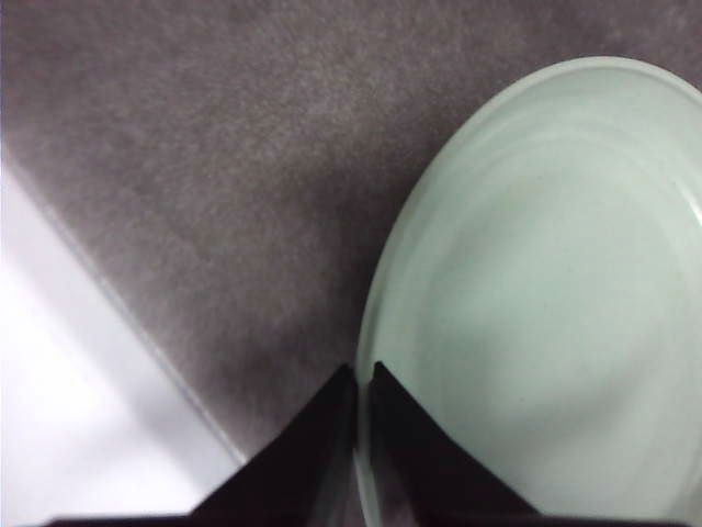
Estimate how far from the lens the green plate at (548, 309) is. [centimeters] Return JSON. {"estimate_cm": 16.8}
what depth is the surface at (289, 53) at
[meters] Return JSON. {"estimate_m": 0.164}
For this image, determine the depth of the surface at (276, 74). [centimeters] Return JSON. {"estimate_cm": 16.3}
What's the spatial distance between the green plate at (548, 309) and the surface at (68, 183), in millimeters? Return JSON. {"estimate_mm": 155}
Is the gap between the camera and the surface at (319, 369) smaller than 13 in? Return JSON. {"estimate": true}
